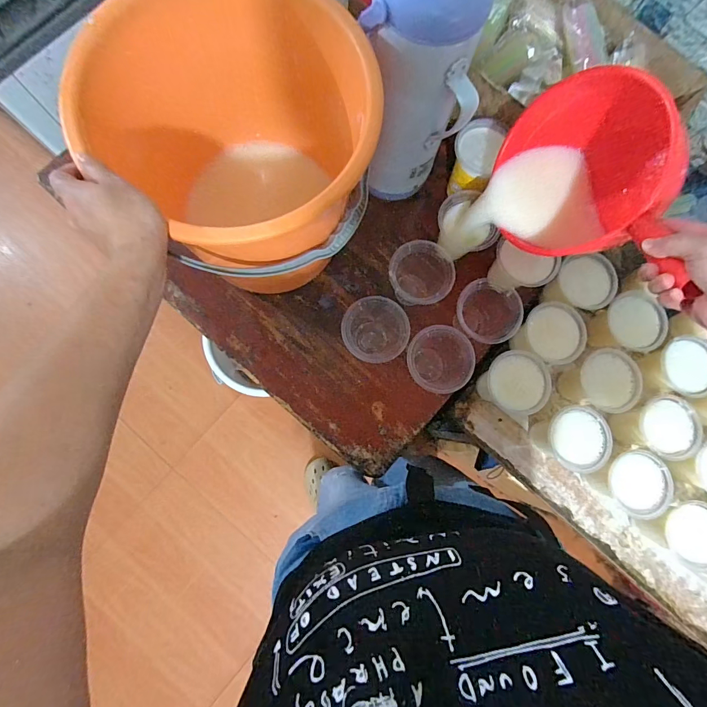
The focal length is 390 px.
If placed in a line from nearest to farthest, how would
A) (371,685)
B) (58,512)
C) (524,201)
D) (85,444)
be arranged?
(371,685), (58,512), (85,444), (524,201)

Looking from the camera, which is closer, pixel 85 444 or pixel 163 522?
pixel 85 444

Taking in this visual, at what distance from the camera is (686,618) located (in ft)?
2.072

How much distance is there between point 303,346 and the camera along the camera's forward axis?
0.635m

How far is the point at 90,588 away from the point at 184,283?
1265mm

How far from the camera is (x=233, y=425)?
1368mm

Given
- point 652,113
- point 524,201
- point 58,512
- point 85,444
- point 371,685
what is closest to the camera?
point 371,685

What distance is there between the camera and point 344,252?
667 millimetres

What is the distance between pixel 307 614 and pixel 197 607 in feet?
4.528

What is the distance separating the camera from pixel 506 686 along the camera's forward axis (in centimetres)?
20.0

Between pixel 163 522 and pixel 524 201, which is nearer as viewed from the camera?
pixel 524 201

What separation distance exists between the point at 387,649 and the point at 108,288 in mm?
298

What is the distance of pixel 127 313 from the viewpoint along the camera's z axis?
11.52 inches

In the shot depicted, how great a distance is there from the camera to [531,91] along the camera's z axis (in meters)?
0.575

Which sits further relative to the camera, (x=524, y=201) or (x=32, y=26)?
(x=32, y=26)

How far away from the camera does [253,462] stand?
135.2cm

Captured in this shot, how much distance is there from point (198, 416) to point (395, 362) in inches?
39.01

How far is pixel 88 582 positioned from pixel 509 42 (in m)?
1.806

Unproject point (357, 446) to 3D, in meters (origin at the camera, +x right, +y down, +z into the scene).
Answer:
(0.006, 0.148, 0.619)

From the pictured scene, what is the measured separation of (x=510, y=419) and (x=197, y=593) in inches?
49.08

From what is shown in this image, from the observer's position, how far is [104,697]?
1282 mm

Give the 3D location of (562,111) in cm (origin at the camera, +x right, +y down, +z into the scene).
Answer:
(25.2, -29.1, 47.3)

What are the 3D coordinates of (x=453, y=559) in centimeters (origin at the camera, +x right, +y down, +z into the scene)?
(6.3, 13.1, 24.9)
